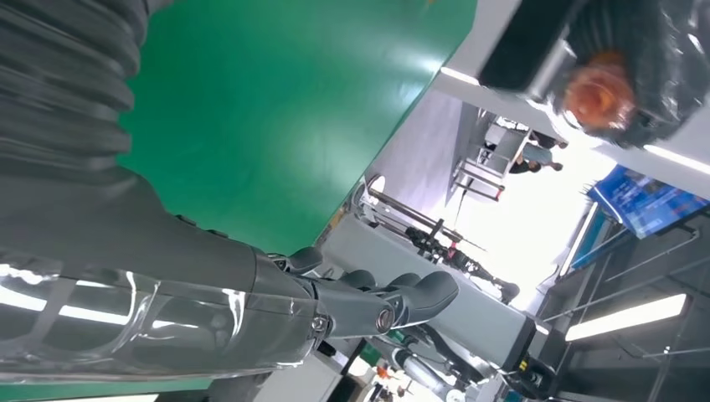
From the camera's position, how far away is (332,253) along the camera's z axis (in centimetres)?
147.0

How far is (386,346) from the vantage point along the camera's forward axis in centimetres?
154.9

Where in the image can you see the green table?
[267, 108]
